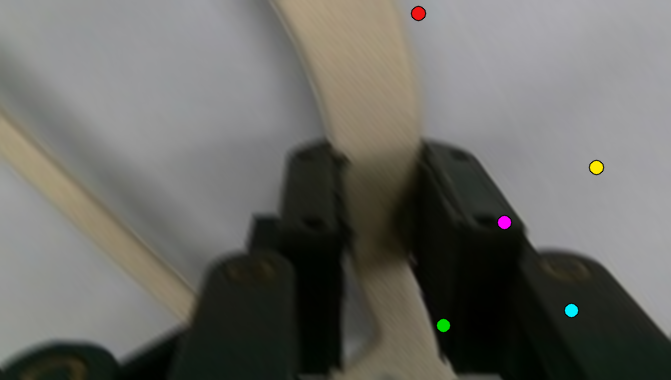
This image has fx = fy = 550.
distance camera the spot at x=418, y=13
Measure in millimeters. 103
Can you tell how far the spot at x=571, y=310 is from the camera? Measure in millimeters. 62
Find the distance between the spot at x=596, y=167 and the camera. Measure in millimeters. 116
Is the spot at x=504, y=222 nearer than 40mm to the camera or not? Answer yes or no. No
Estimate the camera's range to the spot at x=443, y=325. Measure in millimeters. 80
